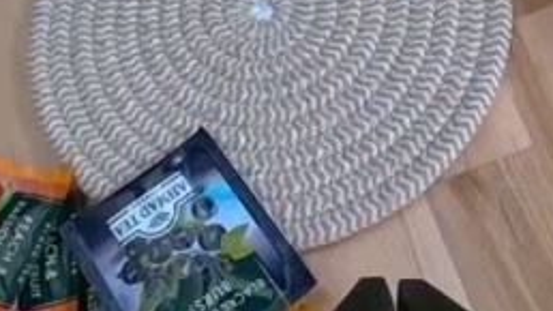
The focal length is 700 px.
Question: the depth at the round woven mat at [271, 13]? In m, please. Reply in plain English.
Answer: The distance from the camera to the round woven mat at [271, 13] is 0.28 meters.

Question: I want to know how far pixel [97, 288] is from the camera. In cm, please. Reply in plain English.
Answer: The depth of pixel [97, 288] is 25 centimeters.

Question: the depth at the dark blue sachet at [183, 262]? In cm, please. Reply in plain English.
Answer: The depth of the dark blue sachet at [183, 262] is 25 centimeters.

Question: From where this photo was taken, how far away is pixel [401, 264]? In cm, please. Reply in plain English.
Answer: Relative to the camera, pixel [401, 264] sits at a depth of 24 centimeters.

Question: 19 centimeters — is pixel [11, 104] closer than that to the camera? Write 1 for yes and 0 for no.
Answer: 0

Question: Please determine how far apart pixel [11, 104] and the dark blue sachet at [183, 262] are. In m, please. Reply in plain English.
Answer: As the crow flies, pixel [11, 104] to the dark blue sachet at [183, 262] is 0.11 meters.

